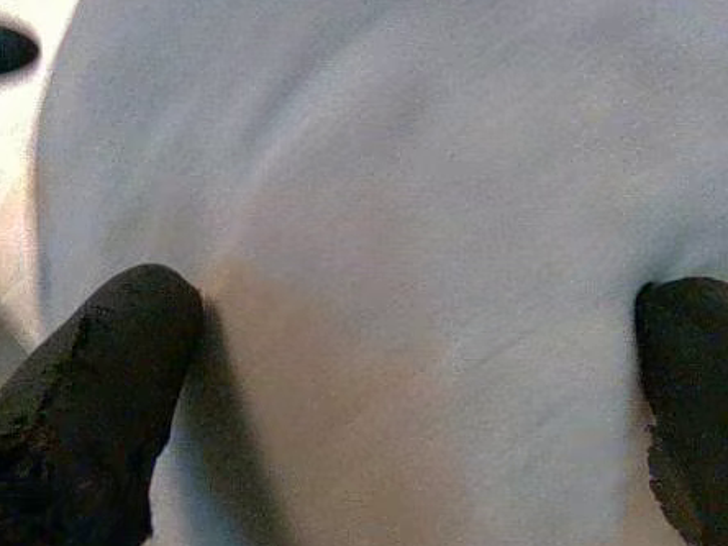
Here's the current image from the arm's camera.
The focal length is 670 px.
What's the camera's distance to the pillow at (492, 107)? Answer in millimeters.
101 mm
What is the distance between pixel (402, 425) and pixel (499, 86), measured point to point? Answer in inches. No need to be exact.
2 in
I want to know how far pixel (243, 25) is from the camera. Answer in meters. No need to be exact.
0.13 m
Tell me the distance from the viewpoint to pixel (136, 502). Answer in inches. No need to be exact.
3 in
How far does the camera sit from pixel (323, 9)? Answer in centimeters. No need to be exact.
12 cm
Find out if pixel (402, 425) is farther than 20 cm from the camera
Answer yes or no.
no
